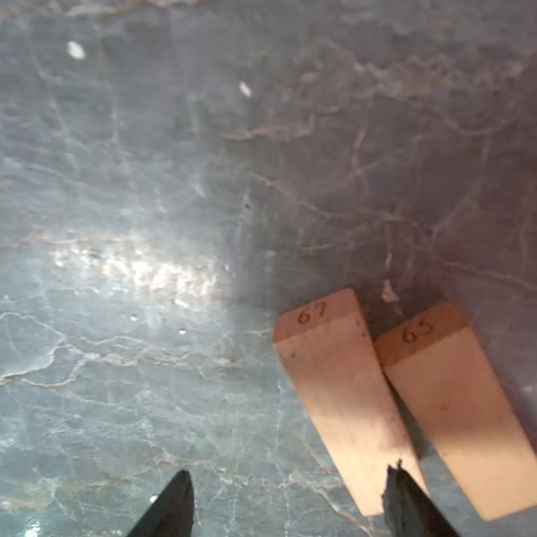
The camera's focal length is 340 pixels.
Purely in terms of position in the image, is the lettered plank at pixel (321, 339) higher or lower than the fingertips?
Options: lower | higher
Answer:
higher
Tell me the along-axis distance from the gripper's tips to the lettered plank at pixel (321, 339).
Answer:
1.5 cm
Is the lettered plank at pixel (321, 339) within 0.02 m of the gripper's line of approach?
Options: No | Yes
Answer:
No
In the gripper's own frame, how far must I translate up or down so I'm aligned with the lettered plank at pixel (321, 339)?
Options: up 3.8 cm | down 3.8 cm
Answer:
up 3.8 cm
